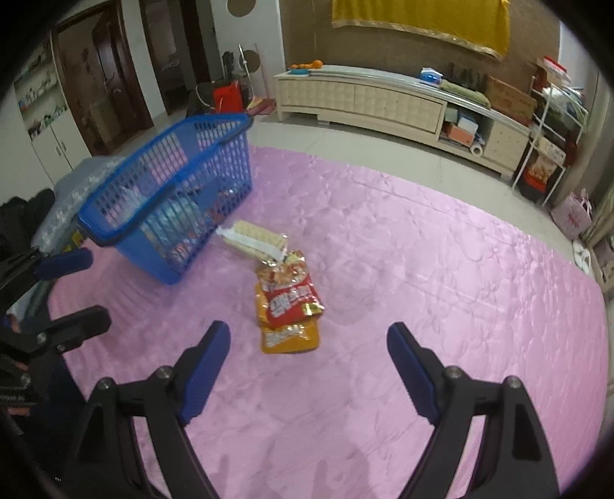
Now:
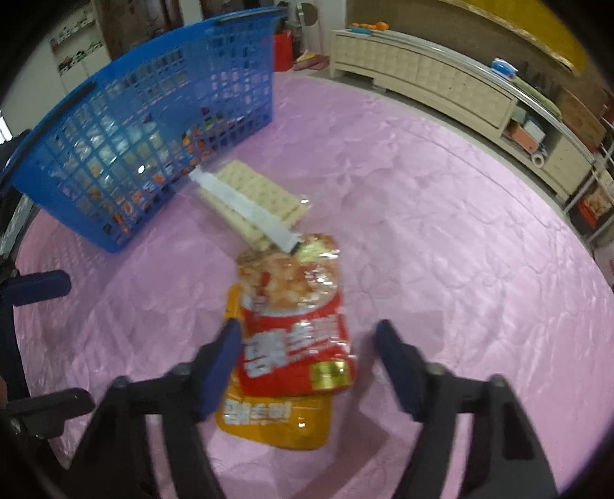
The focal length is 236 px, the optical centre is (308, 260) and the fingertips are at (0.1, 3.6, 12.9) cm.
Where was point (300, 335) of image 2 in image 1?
[293, 293]
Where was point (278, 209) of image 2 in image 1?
[272, 242]
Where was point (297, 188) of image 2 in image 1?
[278, 230]
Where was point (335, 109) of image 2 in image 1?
[290, 172]
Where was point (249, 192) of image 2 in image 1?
[254, 236]
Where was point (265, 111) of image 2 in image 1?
[248, 184]
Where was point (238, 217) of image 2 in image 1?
[252, 249]
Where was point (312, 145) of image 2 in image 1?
[280, 203]
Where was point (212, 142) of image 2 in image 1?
[223, 211]
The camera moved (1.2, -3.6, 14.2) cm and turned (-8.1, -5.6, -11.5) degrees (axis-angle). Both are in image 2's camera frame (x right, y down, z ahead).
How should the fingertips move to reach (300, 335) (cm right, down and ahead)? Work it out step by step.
Match in image 1: (293, 293)
Lens distortion: small
With the camera's turn undone = (293, 293) rotated by (8.1, 5.6, 11.5) degrees = (313, 258)
Disparity in y = 258 - 335 = -77 px
Pixels from centre = 258 - 260 = -2 px
Depth = (focal length * move down - pixels from centre * move ahead) / disparity = (236 * (-3.6) - (-2) * 14.2) / (-77) = (-849.6 - (-28.4)) / (-77) = -821.2 / (-77) = 10.7 cm
Right of the camera = (x - centre x) * depth / focal length = (300 - 308) * 10.7 / 236 = -0.4 cm
Down from the camera = (y - centre y) * depth / focal length = (335 - 260) * 10.7 / 236 = 3.4 cm
Offset = (right, down, depth) - fingertips = (-0.4, 3.4, 10.7) - (0.1, 3.6, 12.9) = (-0.5, -0.2, -2.2) cm
Would the fingertips close on that exact spot? yes
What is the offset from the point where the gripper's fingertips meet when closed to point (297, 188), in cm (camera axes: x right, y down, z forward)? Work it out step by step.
Match in image 1: (278, 230)
Lens distortion: small
With the camera's turn undone = (278, 230) rotated by (8.1, 5.6, 11.5) degrees = (311, 192)
Disparity in x = 311 - 297 = 14 px
Pixels from centre = 311 - 308 = 3 px
Depth = (focal length * move right - pixels from centre * move ahead) / disparity = (236 * 1.2 - 3 * 14.2) / 14 = (283.2 - 42.6) / 14 = 240.6 / 14 = 17.2 cm
Right of the camera ≈ -0.8 cm
Down from the camera ≈ -5.4 cm
Offset = (right, down, depth) - fingertips = (-0.8, -5.4, 17.2) - (0.1, 3.6, 12.9) = (-0.9, -9.0, 4.3) cm
Would the fingertips close on that exact spot? no
